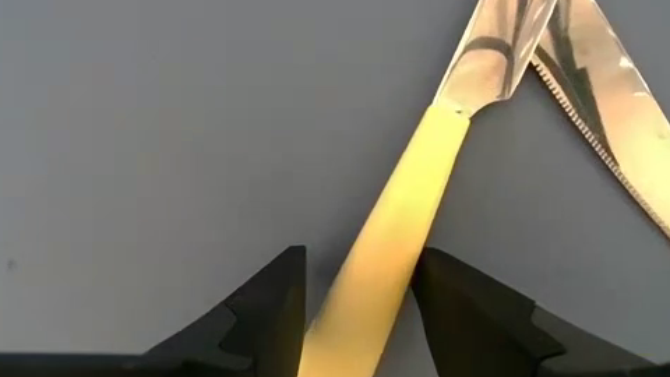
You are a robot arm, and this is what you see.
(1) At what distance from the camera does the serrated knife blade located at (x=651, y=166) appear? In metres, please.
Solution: 0.099 m.
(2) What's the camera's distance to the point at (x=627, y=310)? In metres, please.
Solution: 0.102 m.
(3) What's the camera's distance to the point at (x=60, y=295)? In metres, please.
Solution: 0.115 m.
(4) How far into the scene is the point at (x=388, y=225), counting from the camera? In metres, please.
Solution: 0.099 m.
